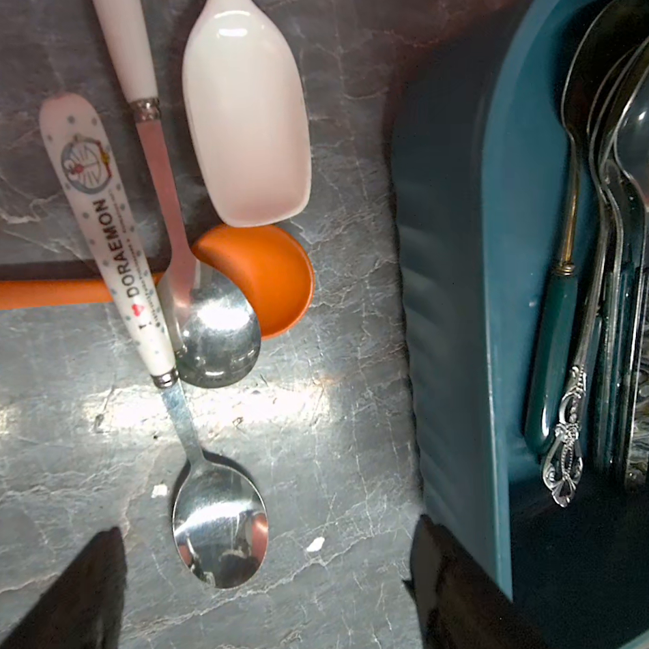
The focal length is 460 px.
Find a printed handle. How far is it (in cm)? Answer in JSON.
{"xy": [74, 132], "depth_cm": 11.7}
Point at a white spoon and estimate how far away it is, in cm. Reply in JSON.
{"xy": [246, 112], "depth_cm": 14.2}
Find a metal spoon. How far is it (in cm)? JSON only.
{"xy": [215, 332], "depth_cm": 15.7}
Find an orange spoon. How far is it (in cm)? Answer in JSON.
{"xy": [260, 257], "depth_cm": 15.4}
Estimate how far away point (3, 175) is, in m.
0.14
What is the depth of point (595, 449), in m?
0.24
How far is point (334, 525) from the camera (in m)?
0.21
